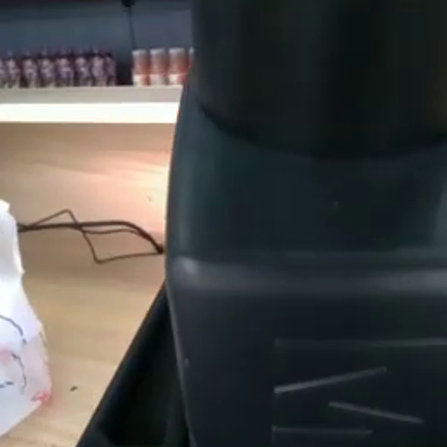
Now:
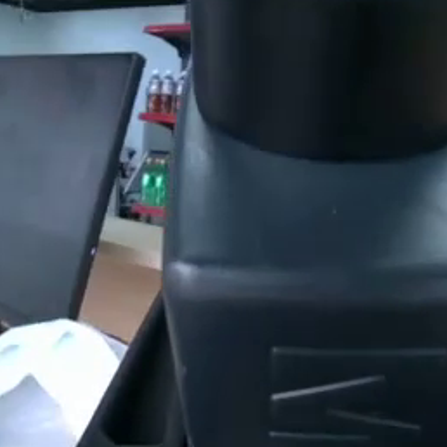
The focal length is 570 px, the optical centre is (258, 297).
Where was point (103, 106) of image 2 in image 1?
out of view
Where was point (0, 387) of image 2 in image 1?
out of view
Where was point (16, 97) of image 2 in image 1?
out of view
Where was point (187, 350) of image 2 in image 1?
on the gripper
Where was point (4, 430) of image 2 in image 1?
out of view
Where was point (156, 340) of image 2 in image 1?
on the gripper
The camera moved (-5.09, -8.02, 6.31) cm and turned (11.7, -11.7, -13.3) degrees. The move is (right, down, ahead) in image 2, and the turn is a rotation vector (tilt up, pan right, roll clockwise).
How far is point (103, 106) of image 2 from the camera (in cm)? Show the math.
In image 1: out of view, so can't triangulate
Estimated depth ≈ 50.6 cm
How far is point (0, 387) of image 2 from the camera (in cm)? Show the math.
In image 1: out of view, so can't triangulate
Estimated depth ≈ 45.1 cm
